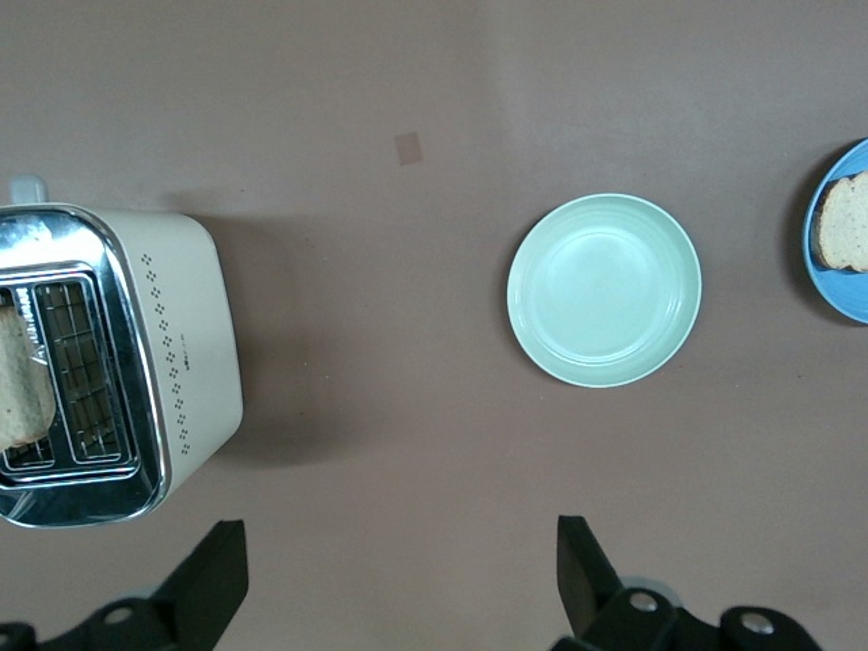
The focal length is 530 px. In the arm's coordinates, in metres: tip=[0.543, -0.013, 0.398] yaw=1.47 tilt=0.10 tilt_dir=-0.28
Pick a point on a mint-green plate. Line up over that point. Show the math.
Mint-green plate: at (604, 290)
Spot straight below the gripper: (435, 317)
Gap right in the picture ≈ 0.177 m
Gap up in the picture ≈ 0.025 m
Picture right, in the arm's axes = (cos(yaw), sin(yaw)) = (cos(1.47), sin(1.47)) = (0.101, 0.995)
Picture up, in the arm's axes = (-sin(yaw), cos(yaw)) = (-0.995, 0.101)
Move = gap right × picture right + gap up × picture up = 0.177 × (0.101, 0.995) + 0.025 × (-0.995, 0.101) = (-0.007, 0.179) m
Goal = tip + move = (0.543, -0.013) + (-0.007, 0.179) = (0.536, 0.166) m
Distance to move = √((-0.007)² + 0.179²) = 0.179 m
Lined up before moving (within 0.02 m)? 0.179 ≥ 0.02, so no
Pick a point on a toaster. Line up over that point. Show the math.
Toaster: at (115, 292)
Spot straight below the gripper: (435, 317)
Gap right in the picture ≈ -0.226 m
Gap up in the picture ≈ 0.052 m
Picture right, in the arm's axes = (cos(yaw), sin(yaw)) = (cos(1.47), sin(1.47)) = (0.101, 0.995)
Picture up, in the arm's axes = (-sin(yaw), cos(yaw)) = (-0.995, 0.101)
Move = gap right × picture right + gap up × picture up = -0.226 × (0.101, 0.995) + 0.052 × (-0.995, 0.101) = (-0.075, -0.220) m
Goal = tip + move = (0.543, -0.013) + (-0.075, -0.220) = (0.468, -0.233) m
Distance to move = √((-0.075)² + (-0.220)²) = 0.232 m
Lined up before moving (within 0.02 m)? 0.232 ≥ 0.02, so no
